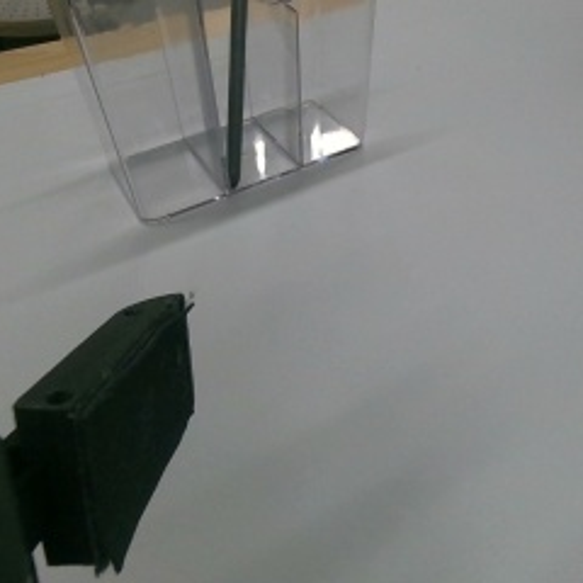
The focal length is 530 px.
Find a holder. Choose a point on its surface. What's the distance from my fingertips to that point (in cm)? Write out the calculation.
Where the fingertips would meet: at (385, 326), depth: about 11.4 cm
Holder: at (151, 42), depth: about 19.3 cm
Ahead = object depth - fingertip depth = 19.3 - 11.4 = 7.9 cm
Right of the fingertips: about -7.9 cm
Down from the fingertips: about -9.9 cm
Distance = sqrt(ahead^2 + right^2 + down^2) = sqrt(7.9^2 + (-7.9)^2 + (-9.9)^2) = 14.9 cm
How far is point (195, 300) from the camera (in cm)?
22.0
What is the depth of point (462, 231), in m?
0.252
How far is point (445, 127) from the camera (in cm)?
31.0
